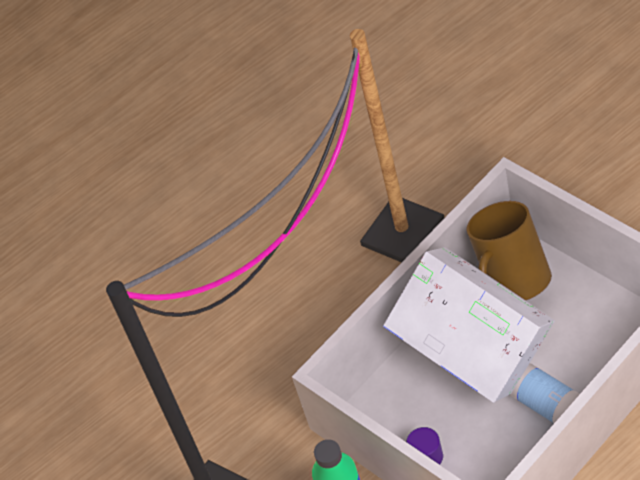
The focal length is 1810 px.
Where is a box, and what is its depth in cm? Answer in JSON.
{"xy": [468, 323], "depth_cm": 210.8}
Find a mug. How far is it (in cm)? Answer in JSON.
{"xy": [510, 248], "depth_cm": 219.7}
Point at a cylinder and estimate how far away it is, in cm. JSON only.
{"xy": [426, 443], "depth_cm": 213.0}
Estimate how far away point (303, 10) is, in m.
2.652
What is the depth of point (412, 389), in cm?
222.4
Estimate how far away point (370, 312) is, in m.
2.169
